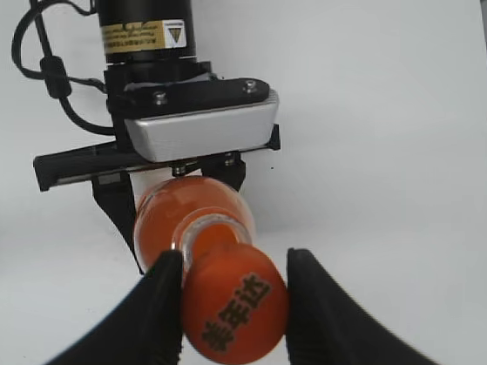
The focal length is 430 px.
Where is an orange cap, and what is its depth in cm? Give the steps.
Position in the image: (235, 296)
Endpoints: (234, 244), (234, 364)
Size in pixels = 364 - 244 = 120 px
Physical size ≈ 3.0 cm
Depth = focal length · physical size / size in pixels = 430 · 3.0 / 120 = 10.8 cm
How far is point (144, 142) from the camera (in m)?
0.196
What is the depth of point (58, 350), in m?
0.359
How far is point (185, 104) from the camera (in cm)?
19.7
